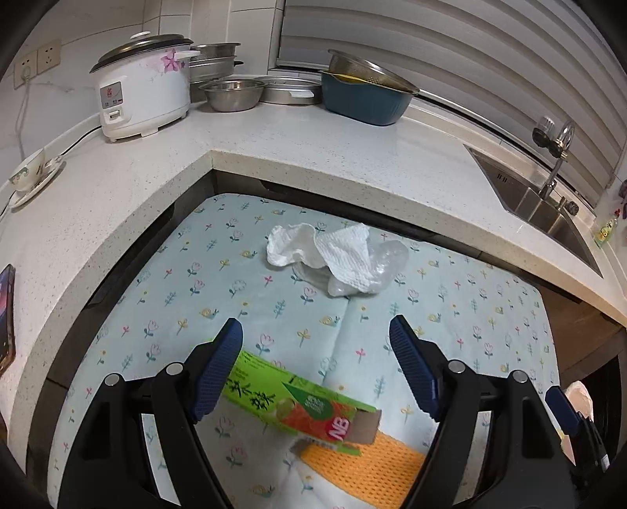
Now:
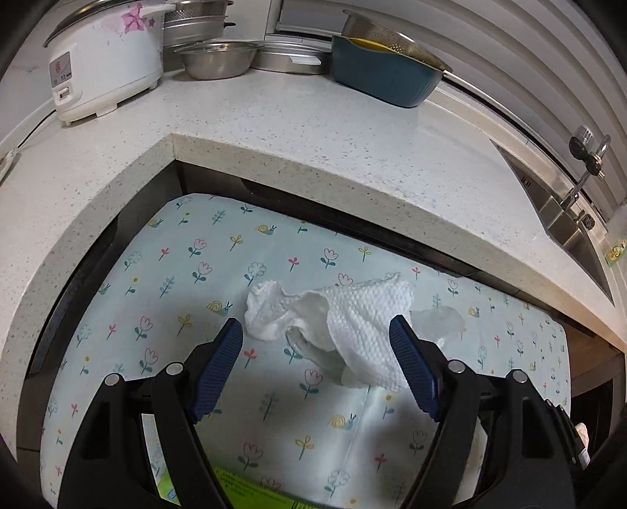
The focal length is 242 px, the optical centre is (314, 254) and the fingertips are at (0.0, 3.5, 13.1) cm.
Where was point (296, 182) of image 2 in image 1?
[296, 179]
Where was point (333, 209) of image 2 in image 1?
[322, 196]
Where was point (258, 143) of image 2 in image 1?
[272, 156]
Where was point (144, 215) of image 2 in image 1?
[188, 208]
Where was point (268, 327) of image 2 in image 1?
[281, 256]
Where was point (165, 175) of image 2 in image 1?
[204, 180]
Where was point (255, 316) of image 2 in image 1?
[274, 247]
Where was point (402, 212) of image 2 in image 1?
[366, 192]
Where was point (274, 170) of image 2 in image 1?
[282, 173]
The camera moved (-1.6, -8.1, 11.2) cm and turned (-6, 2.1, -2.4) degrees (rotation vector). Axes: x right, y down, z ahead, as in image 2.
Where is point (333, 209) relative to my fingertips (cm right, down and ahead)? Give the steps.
Same point in image 1: (322, 196)
Lens distortion: small
Corrected for the turn = (322, 196) rotated by (6, -2.1, 2.4) degrees = (316, 169)
Parallax in y = 169 − 209 = -40 px
Pixels from centre = 169 − 254 = -85 px
Depth = (focal length × move down − pixels from centre × move ahead) ÷ parallax = (242 × (-8.1) − (-85) × 11.2) ÷ (-40) = (-1960.2 − (-952)) ÷ (-40) = -1008.2 ÷ (-40) = 25.2 cm
Right of the camera = (x − centre x) × depth ÷ focal length = (333 − 314) × 25.2 ÷ 242 = 2.0 cm
Down from the camera = (y − centre y) × depth ÷ focal length = (209 − 254) × 25.2 ÷ 242 = -4.7 cm
From the fingertips = (right, down, depth) − fingertips = (2.0, -4.7, 25.2) − (0.0, 3.5, 13.1) = (2.0, -8.2, 12.1) cm
Between the fingers? no
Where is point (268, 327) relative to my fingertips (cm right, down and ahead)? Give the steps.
Same point in image 1: (281, 256)
Lens distortion: small
Corrected for the turn = (281, 256) rotated by (6, -2.1, 2.4) degrees = (272, 229)
Parallax in y = 229 − 327 = -98 px
Pixels from centre = 229 − 254 = -25 px
Depth = (focal length × move down − pixels from centre × move ahead) ÷ parallax = (242 × (-8.1) − (-25) × 11.2) ÷ (-98) = (-1960.2 − (-280)) ÷ (-98) = -1680.2 ÷ (-98) = 17.1 cm
Right of the camera ≈ -3.4 cm
Down from the camera ≈ 5.4 cm
From the fingertips = (right, down, depth) − fingertips = (-3.4, 5.4, 17.1) − (0.0, 3.5, 13.1) = (-3.4, 1.9, 4.0) cm
Between the fingers? no
